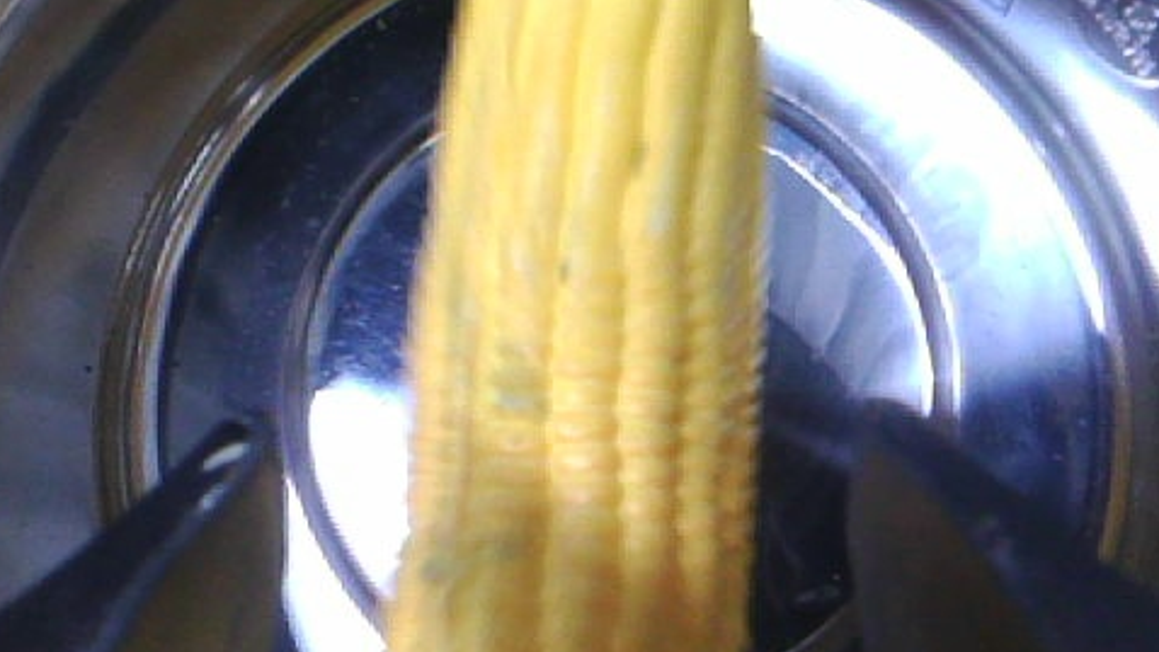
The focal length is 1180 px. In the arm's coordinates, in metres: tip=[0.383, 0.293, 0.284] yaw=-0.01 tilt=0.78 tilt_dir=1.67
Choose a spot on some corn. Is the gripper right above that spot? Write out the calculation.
Corn: at (566, 616)
Where the gripper would land: (581, 505)
Gap right in the picture: about -0.002 m
Gap up in the picture: about -0.011 m
Picture right, in the arm's axes = (cos(yaw), sin(yaw)) = (cos(-0.01), sin(-0.01)) = (1.000, -0.010)
Picture up, in the arm's axes = (-sin(yaw), cos(yaw)) = (0.010, 1.000)
Move = gap right * picture right + gap up * picture up = -0.002 * (1.000, -0.010) + (-0.011) * (0.010, 1.000) = (-0.002, -0.011) m
Target = tip + move = (0.383, 0.293) + (-0.002, -0.011) = (0.381, 0.282) m
Length of the move = sqrt((-0.002)^2 + (-0.011)^2) = 0.011 m
Lined up (within 0.02 m)? 0.011 < 0.02, so yes
